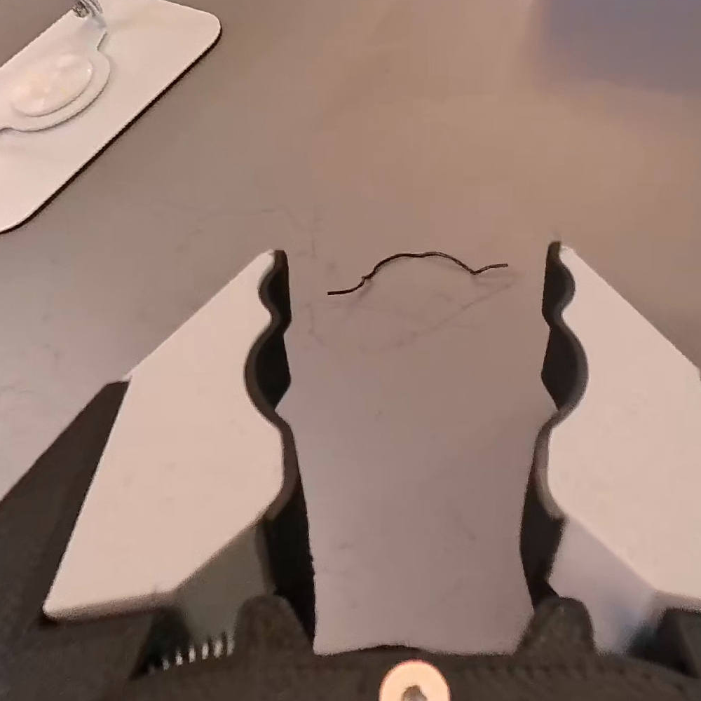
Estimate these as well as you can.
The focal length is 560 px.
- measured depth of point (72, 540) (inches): 2.9
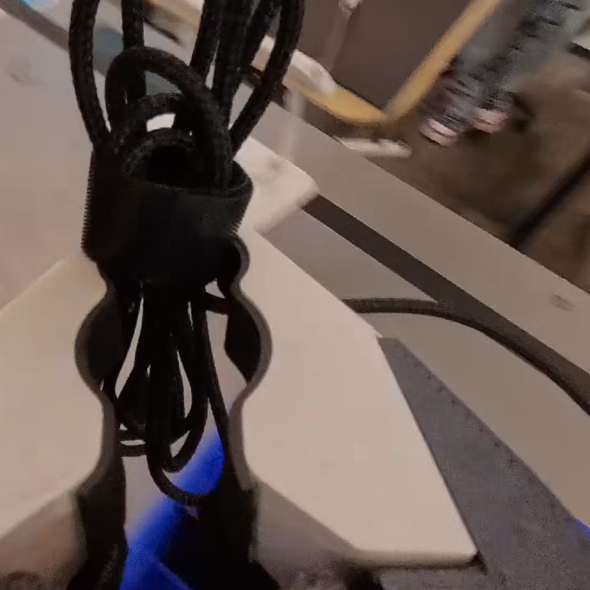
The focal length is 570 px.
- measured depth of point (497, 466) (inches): 3.2
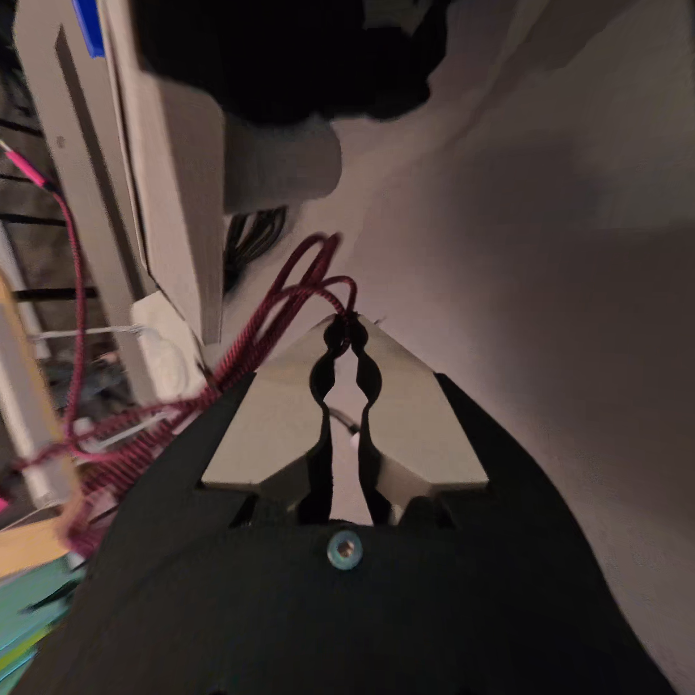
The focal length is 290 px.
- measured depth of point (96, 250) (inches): 20.3
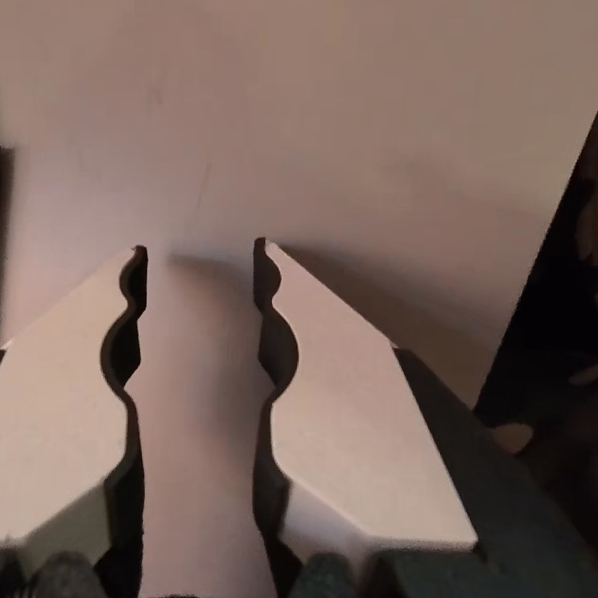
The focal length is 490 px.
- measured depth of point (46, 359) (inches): 3.3
